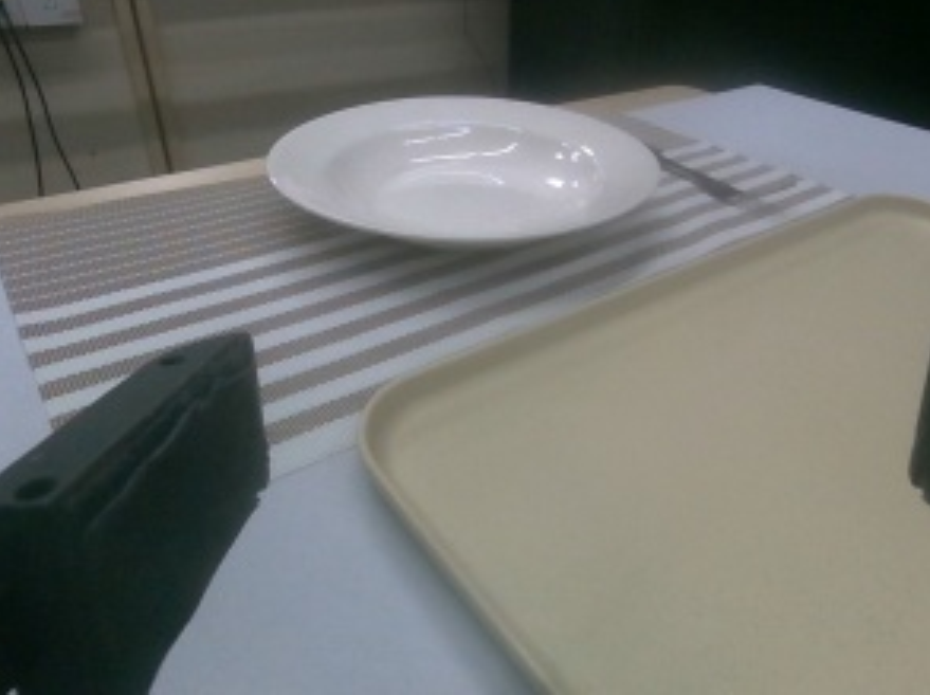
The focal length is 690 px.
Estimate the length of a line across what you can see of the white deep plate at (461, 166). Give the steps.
Physical size ~ 20.8 cm
Edges: (265, 171), (658, 171)
Size in the image = 658 - 265 = 393 px
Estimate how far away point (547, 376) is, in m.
0.27
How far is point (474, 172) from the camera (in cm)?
43.3
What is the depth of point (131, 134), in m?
1.35
